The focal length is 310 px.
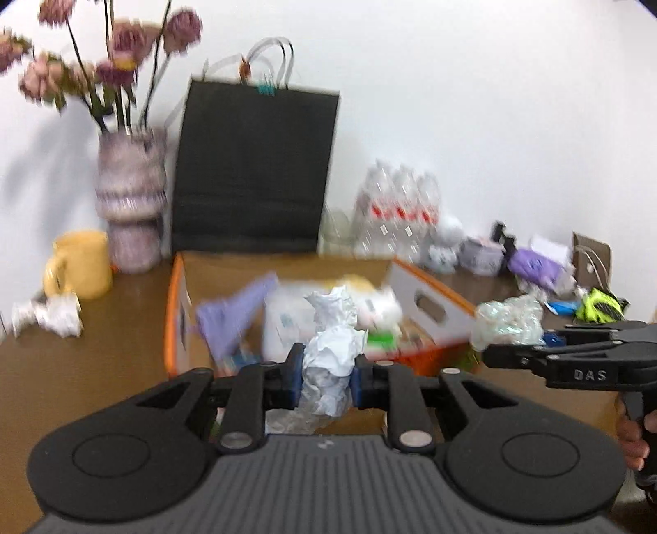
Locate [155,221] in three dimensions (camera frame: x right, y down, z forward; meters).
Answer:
(-0.302, -0.094, 0.473)

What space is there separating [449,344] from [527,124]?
2.720 feet

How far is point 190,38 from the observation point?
0.300m

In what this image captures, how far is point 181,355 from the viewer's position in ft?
0.750

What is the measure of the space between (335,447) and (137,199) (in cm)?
49.3

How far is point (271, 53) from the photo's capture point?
1.562 feet

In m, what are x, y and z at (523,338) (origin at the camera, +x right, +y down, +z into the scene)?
(0.152, 0.049, 0.199)

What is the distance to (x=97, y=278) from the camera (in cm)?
36.0

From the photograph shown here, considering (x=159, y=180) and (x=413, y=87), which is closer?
(x=159, y=180)

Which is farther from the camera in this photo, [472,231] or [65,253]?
[472,231]

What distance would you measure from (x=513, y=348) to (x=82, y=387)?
382 millimetres

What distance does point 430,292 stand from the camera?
417 millimetres

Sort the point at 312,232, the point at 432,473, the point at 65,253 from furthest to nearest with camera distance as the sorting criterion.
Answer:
1. the point at 312,232
2. the point at 65,253
3. the point at 432,473

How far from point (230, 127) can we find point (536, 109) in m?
0.884

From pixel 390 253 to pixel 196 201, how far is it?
436 millimetres

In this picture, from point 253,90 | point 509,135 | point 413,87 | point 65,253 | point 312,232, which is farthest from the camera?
point 509,135

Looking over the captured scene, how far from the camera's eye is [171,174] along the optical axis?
0.488 metres

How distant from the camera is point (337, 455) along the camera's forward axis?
0.055 meters

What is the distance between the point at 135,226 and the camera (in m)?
0.436

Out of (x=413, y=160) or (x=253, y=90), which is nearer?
(x=253, y=90)

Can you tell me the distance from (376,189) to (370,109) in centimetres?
17.9

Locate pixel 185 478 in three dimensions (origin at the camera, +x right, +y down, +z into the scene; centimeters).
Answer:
(-2.6, 3.8, 4.3)

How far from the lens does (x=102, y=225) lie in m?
0.497
